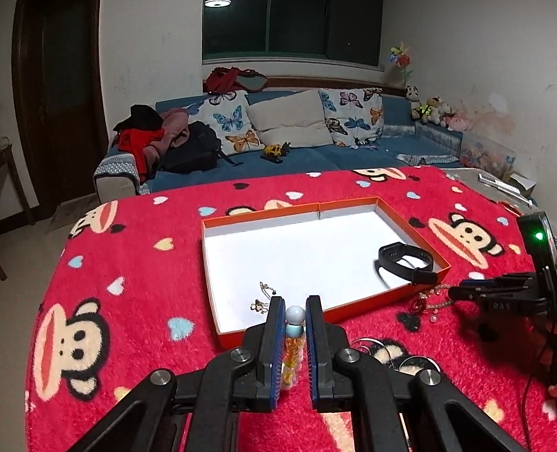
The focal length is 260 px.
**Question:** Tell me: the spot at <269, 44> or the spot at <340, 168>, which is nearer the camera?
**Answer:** the spot at <340, 168>

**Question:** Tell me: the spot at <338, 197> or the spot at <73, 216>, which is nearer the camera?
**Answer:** the spot at <338, 197>

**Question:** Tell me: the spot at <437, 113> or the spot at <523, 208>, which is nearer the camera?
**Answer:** the spot at <523, 208>

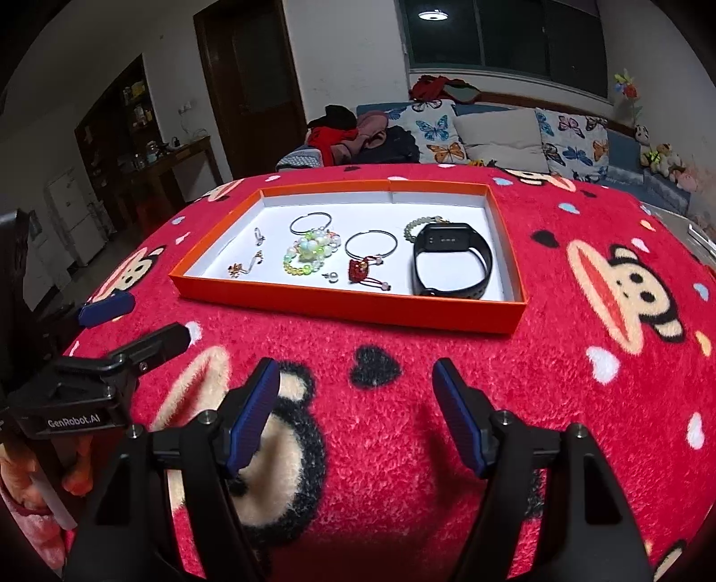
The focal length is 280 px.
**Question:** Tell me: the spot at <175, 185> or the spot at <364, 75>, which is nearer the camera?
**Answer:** the spot at <364, 75>

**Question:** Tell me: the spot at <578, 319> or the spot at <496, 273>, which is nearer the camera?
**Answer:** the spot at <578, 319>

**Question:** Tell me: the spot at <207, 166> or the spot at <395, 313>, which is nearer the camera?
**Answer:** the spot at <395, 313>

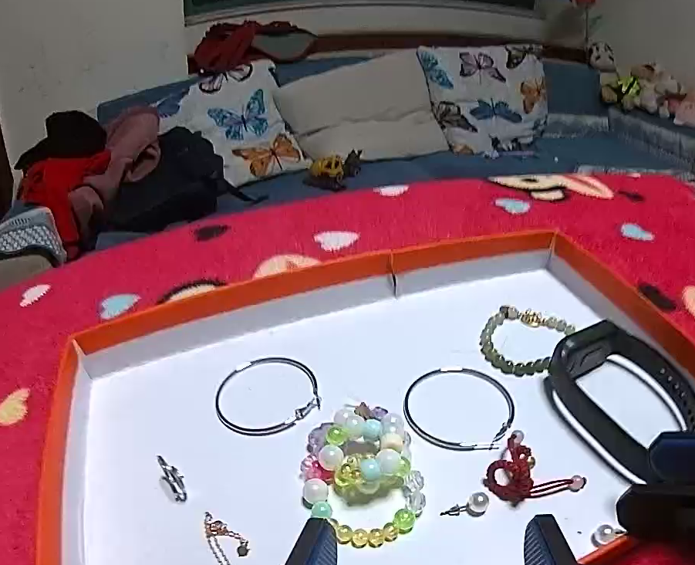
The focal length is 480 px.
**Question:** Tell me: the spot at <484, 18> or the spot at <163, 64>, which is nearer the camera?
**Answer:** the spot at <163, 64>

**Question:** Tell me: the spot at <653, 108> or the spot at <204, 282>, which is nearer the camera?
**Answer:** the spot at <204, 282>

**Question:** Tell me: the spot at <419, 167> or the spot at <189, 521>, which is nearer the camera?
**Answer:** the spot at <189, 521>

